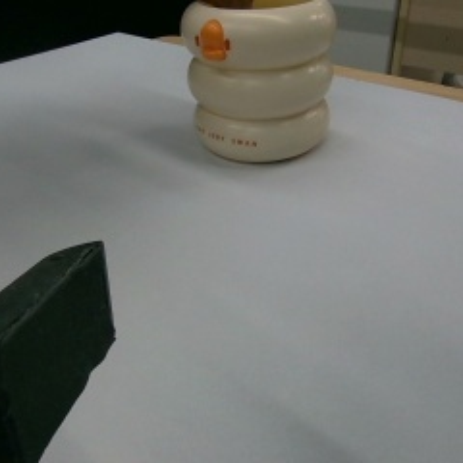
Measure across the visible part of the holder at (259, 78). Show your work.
Physical span ≈ 9.7 cm
Edges: (188, 81), (330, 81)
Span in the image = 330 − 188 = 142 px
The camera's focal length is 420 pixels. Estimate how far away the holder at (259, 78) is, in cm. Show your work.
Depth = focal length × physical span ÷ span in the image = 420 × 9.7 ÷ 142 = 28.7 cm
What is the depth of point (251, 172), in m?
0.29
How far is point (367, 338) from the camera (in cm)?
17.9
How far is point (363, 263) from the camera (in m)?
0.22
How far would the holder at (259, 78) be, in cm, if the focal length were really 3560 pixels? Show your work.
Depth = focal length × physical span ÷ span in the image = 3560 × 9.7 ÷ 142 = 243.2 cm
